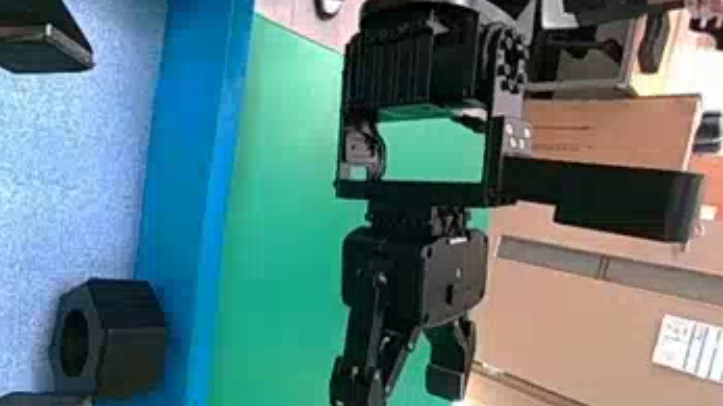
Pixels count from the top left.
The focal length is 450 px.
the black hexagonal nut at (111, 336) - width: 0.088 metres.
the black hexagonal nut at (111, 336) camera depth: 0.301 metres.
